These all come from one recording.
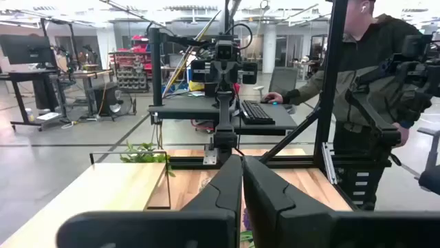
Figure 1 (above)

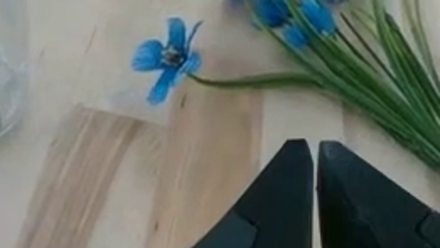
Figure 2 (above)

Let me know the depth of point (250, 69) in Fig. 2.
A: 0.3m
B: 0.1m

A

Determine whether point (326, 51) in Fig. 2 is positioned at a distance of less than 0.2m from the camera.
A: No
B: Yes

A

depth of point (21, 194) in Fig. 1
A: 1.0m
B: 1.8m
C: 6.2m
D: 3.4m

B

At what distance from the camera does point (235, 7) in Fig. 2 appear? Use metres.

0.3m

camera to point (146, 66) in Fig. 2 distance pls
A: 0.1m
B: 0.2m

B

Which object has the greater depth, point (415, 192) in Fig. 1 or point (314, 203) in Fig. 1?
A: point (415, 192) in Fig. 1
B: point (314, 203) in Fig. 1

A

